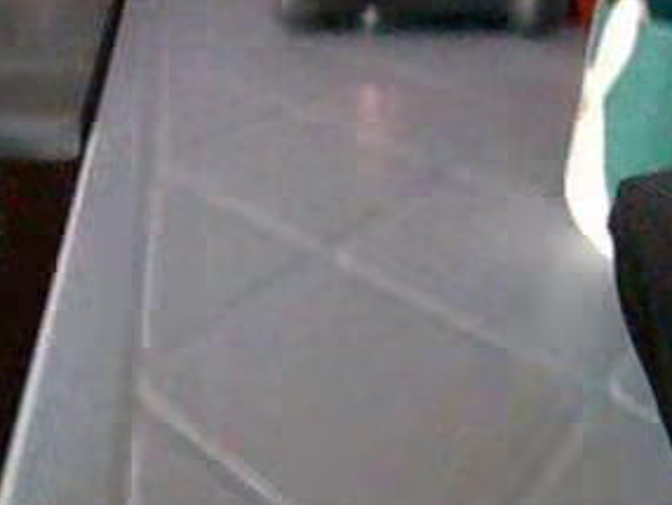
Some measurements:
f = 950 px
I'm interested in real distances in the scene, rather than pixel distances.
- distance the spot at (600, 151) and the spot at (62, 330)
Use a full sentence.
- From the spot at (600, 151) to the spot at (62, 330) it is 0.203m.
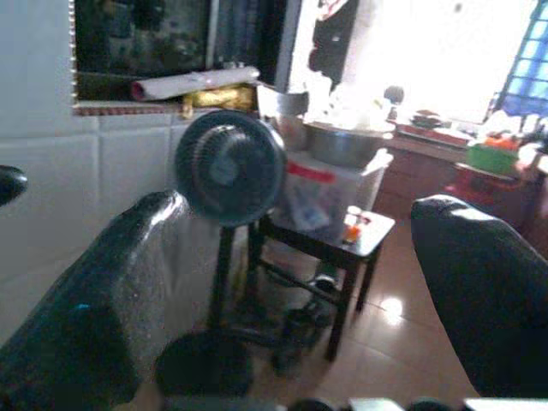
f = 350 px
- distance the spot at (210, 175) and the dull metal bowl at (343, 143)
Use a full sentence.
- From the spot at (210, 175) to the dull metal bowl at (343, 143) it is 0.413m.
